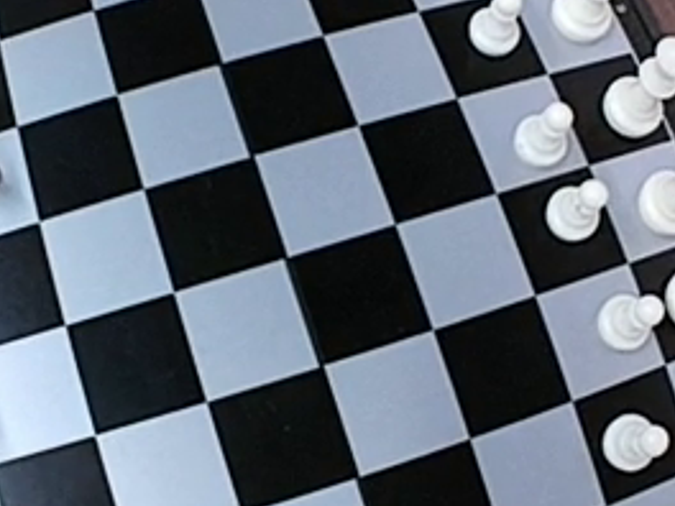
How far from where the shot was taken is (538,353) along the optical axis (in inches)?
9.37

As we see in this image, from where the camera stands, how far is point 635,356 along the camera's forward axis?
0.240m

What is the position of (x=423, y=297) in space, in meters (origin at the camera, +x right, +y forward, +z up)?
(0.024, 0.240, -0.012)

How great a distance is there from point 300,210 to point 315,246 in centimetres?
1.1

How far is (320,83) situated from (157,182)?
0.186ft

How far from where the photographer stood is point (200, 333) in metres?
0.232

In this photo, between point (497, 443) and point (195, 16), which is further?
point (195, 16)

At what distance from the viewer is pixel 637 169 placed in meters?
0.255

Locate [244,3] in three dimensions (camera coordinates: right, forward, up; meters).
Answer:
(-0.028, 0.260, 0.077)

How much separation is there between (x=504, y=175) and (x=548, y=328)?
0.046 metres

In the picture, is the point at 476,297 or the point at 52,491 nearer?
the point at 52,491

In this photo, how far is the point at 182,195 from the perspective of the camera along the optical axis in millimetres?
242

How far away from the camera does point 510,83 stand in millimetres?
259

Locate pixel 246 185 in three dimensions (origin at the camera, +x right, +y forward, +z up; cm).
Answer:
(-2.6, 24.4, 1.9)

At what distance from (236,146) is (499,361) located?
3.78 inches

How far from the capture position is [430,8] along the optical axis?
0.264 meters

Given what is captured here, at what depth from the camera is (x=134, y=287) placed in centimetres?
23.4

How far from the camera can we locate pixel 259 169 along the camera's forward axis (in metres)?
0.246

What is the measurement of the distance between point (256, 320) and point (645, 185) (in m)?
0.122
